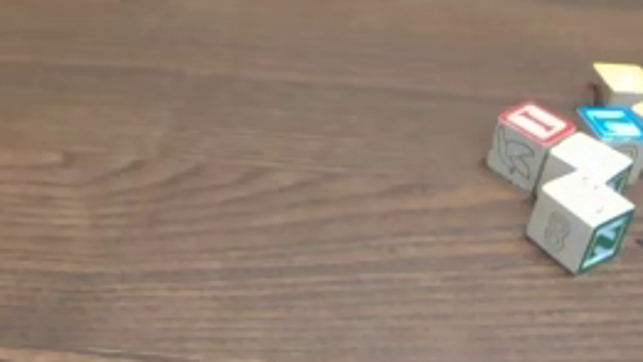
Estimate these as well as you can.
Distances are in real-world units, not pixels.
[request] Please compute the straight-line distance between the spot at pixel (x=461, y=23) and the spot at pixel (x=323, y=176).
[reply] 22.0 cm
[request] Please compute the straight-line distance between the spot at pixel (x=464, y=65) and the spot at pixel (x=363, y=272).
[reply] 21.2 cm
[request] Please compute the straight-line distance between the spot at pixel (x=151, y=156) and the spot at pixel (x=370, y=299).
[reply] 13.5 cm
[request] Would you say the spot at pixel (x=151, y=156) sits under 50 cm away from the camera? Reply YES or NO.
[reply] YES
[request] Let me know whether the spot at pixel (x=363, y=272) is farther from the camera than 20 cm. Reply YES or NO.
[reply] YES
